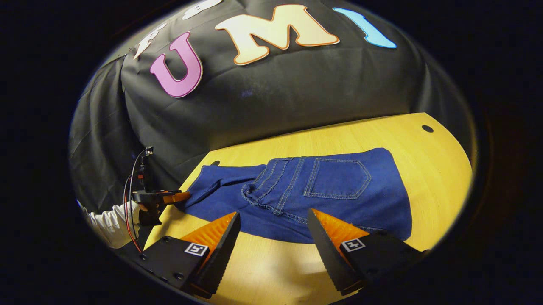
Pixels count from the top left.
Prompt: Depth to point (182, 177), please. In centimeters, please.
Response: 78.8 centimeters

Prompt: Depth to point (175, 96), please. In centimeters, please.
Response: 41.4 centimeters

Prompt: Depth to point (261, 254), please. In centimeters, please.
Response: 18.5 centimeters

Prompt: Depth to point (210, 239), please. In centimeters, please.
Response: 7.9 centimeters

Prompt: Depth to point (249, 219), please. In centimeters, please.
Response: 25.7 centimeters

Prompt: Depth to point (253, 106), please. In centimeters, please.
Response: 44.7 centimeters

